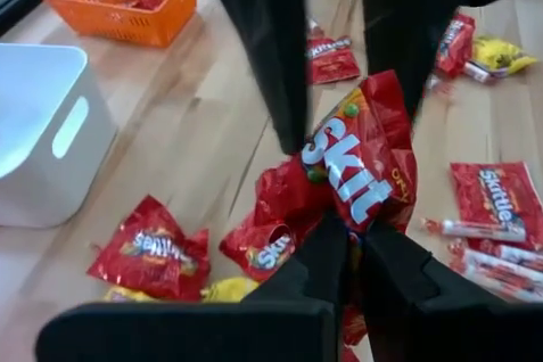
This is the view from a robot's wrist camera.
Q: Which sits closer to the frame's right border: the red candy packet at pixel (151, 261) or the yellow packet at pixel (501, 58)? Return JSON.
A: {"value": "the yellow packet"}
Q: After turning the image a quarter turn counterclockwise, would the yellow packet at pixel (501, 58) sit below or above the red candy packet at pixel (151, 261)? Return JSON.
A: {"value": "above"}
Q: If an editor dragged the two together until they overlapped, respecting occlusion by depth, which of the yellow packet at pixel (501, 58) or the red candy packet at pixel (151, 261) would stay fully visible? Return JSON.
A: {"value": "the red candy packet"}
